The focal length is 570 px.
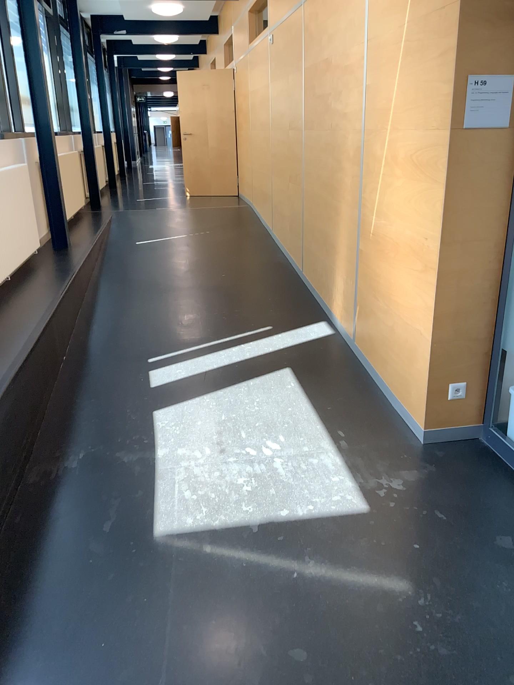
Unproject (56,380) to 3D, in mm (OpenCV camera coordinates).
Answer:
(-1280, 289, 3658)

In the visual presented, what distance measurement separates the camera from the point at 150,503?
258 cm

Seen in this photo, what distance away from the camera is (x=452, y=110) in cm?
247

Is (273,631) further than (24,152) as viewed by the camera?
No

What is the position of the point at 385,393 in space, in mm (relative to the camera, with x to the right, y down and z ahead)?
(791, 356, 3482)

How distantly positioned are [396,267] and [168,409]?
1552 mm

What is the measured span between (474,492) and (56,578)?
1.81m

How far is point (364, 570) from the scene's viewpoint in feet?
7.07

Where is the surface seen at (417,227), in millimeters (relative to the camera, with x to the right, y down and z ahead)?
(811, -540, 2861)

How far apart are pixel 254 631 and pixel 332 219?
3.10m

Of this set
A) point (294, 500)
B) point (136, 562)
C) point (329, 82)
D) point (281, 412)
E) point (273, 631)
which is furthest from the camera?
point (329, 82)

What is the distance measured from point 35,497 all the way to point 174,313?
7.66ft

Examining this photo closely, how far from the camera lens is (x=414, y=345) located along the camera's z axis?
293 centimetres

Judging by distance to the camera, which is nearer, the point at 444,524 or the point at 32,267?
the point at 444,524

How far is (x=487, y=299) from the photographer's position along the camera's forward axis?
276cm

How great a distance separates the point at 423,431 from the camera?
297 centimetres

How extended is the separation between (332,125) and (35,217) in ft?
8.35

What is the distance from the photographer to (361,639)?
6.12ft

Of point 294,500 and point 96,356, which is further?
point 96,356

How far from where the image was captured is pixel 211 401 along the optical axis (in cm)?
347

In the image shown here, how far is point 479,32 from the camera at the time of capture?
238cm

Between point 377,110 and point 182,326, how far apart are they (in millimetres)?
2148

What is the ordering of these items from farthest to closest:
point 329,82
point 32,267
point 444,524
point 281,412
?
point 32,267 → point 329,82 → point 281,412 → point 444,524
